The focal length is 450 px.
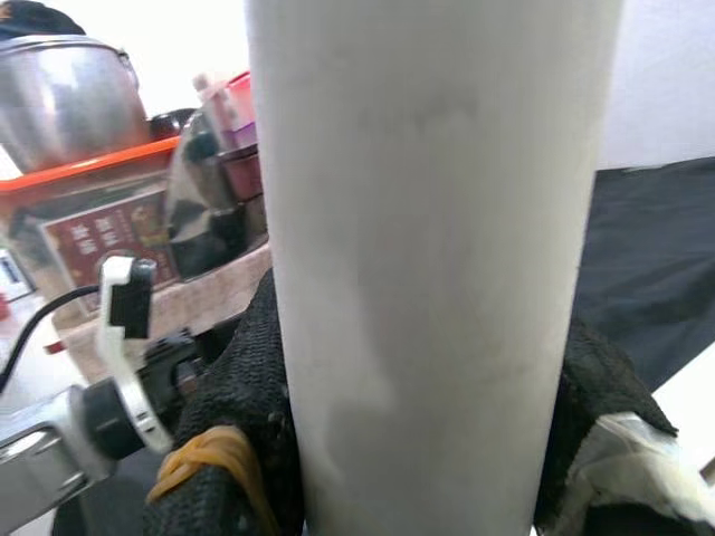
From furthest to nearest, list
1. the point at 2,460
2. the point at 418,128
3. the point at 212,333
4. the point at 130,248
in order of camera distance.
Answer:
the point at 130,248, the point at 212,333, the point at 2,460, the point at 418,128

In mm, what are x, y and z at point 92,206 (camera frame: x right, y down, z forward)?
(-478, -104, 806)

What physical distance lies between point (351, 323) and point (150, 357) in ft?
0.717

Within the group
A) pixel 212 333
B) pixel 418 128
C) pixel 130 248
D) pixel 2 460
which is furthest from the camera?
pixel 130 248

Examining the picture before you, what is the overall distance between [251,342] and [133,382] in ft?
0.664

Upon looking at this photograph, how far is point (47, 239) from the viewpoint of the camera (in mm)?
777

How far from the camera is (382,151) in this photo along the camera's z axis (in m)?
0.052

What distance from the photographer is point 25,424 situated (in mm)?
226

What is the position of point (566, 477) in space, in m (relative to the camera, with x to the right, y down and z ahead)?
(0.028, 0.028, 0.060)

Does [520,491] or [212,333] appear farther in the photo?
[212,333]

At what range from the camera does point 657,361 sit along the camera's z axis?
10.68 inches

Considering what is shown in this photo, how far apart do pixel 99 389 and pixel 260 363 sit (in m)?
0.229

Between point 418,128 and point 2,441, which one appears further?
point 2,441

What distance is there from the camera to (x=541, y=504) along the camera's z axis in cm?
6.5

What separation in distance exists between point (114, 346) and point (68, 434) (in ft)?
0.172

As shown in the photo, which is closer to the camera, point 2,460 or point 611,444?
point 611,444

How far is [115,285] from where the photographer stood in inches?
8.83

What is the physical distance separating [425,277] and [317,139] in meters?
0.021

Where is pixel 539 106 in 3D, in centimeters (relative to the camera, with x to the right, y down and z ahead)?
(2.1, -1.8, 5.1)

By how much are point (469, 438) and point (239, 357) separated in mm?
33

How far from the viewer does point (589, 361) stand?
0.208ft

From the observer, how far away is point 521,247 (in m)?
0.057

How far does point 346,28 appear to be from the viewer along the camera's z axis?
0.159 feet
